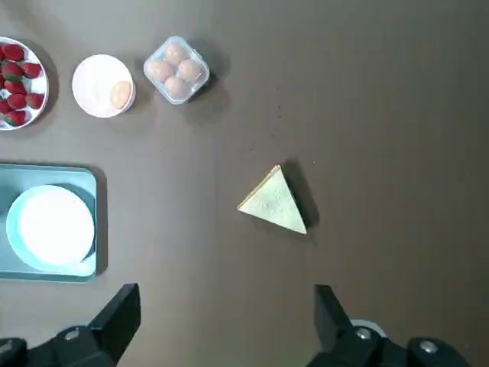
**Question:** Is the sandwich at pixel x=273, y=203 on the left or right of the gripper as seen in the photo? Reply in plain English.
**Answer:** In this image, the sandwich at pixel x=273, y=203 sits on the gripper's right.

**Question:** Compute the distance along the gripper's forward axis from the finger tips to the sandwich at pixel x=273, y=203. Reply in plain English.
**Answer:** The fingertips would draw level with the sandwich at pixel x=273, y=203 after a forward move of 42.0 cm.

